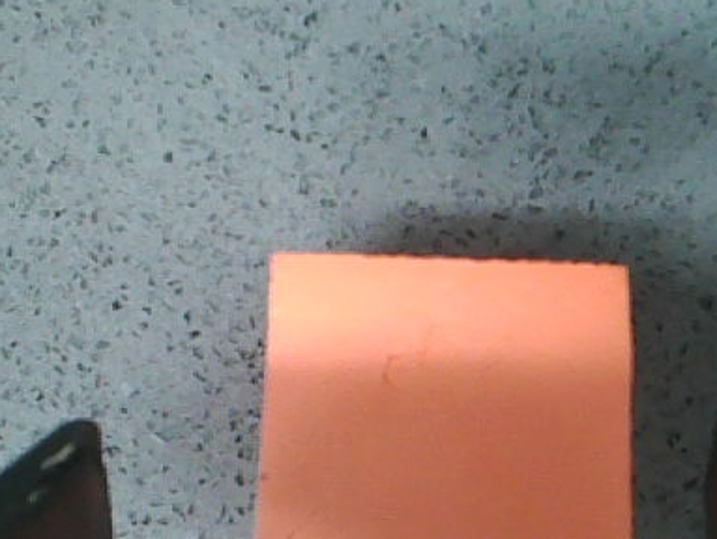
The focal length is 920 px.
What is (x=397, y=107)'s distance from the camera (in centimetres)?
21.9

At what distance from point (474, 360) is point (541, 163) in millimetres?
81

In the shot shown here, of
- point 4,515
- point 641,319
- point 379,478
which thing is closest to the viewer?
point 4,515

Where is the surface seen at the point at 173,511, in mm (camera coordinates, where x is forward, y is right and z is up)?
(207, -40, -53)

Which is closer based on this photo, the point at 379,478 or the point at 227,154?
the point at 379,478

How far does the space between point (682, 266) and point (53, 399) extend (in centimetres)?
14.6

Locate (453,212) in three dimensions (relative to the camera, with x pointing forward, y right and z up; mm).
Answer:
(215, 22, 13)

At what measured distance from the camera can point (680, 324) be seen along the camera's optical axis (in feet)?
0.689

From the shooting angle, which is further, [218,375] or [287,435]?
[218,375]

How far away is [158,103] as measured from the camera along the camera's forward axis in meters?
0.221

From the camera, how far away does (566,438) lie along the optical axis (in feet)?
0.486

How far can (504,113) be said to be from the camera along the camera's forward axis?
0.717 feet

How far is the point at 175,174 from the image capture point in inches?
8.58

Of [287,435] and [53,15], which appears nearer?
[287,435]

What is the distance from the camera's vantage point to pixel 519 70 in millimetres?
220

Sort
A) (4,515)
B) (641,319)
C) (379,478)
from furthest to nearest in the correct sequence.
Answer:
(641,319), (379,478), (4,515)

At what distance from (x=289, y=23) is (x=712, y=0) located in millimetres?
104

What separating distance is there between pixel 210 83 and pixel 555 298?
109 millimetres

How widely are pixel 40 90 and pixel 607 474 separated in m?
0.156

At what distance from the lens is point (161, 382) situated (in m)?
0.211

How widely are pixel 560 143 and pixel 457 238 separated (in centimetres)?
3.4

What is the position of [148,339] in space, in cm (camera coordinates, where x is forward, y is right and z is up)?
(21.2, -4.7, -1.6)

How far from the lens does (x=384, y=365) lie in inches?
5.93
